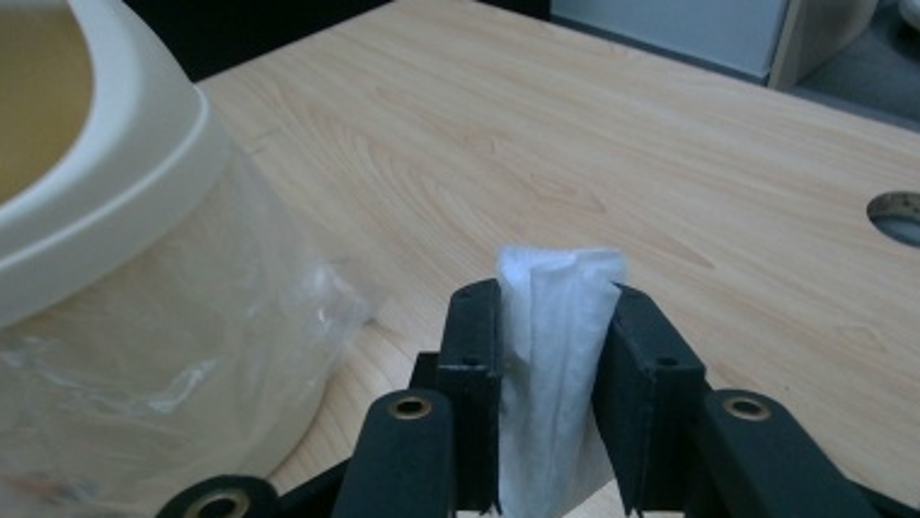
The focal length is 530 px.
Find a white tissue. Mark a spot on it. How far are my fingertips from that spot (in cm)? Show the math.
Where the fingertips would meet: pixel (541, 320), depth ≈ 11.2 cm
White tissue: pixel (560, 294), depth ≈ 9.3 cm
Ahead = object depth - fingertip depth = 9.3 - 11.2 = -1.9 cm
Right of the fingertips ≈ 0.2 cm
Down from the fingertips ≈ -0.6 cm
Distance = sqrt(ahead^2 + right^2 + down^2) = sqrt((-1.9)^2 + 0.2^2 + (-0.6)^2) = 2.0 cm
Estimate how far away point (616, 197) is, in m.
0.326
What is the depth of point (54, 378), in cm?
13.6
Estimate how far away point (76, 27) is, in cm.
14.0
